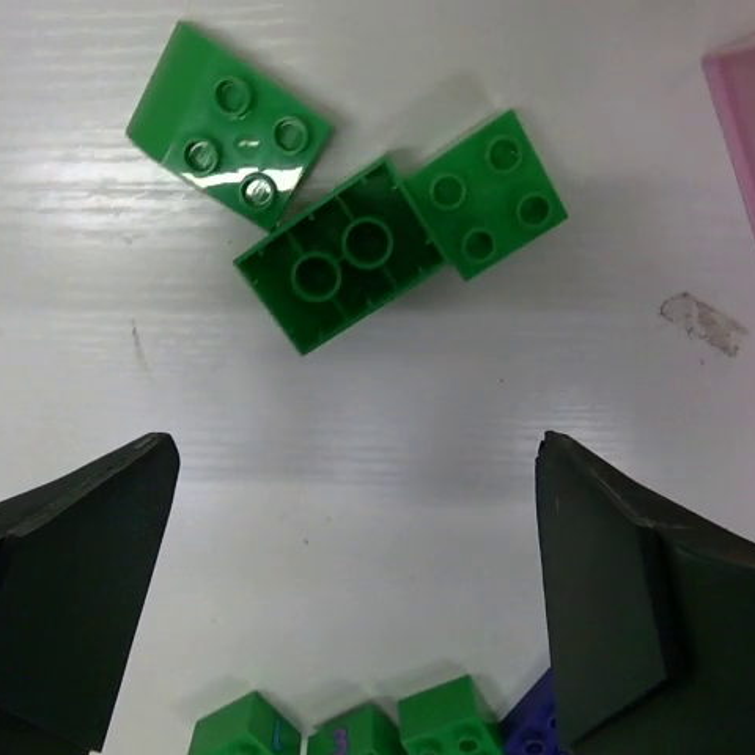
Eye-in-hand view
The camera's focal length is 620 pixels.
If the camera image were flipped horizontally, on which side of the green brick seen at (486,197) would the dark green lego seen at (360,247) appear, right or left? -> right
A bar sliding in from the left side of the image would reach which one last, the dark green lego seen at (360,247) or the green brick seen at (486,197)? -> the green brick
